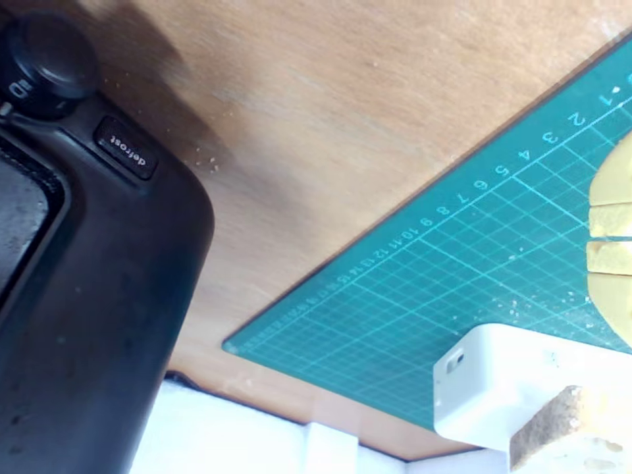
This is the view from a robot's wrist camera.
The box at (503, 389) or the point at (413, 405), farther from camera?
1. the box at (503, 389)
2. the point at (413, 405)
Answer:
2
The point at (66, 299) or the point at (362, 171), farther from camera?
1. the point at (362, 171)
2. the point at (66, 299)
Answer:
1
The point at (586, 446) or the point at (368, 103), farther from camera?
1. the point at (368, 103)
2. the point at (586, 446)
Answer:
2
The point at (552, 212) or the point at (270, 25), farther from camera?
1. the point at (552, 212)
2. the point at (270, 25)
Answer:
1
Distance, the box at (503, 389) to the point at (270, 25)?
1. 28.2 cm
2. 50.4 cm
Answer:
1
